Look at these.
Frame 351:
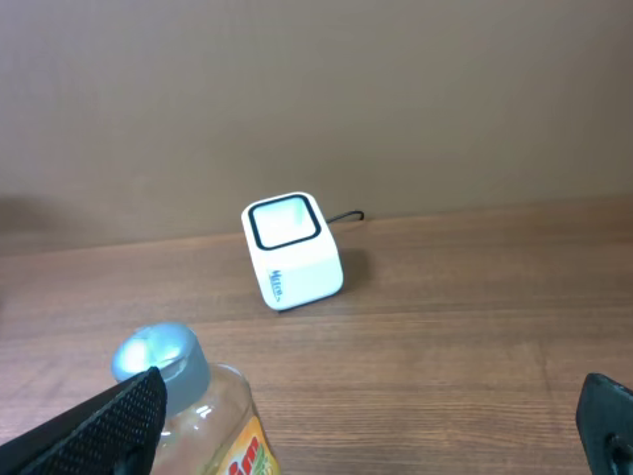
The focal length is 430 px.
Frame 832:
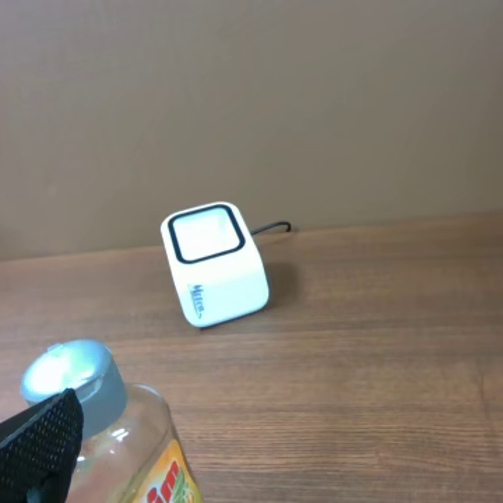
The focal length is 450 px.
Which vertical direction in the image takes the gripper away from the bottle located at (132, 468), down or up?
up

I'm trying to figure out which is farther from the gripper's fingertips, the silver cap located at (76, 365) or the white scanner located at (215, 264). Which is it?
the white scanner

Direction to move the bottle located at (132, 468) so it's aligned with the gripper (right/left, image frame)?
right

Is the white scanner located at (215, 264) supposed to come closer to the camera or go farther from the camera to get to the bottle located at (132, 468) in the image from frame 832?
closer

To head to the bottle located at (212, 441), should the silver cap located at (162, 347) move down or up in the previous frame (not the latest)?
down

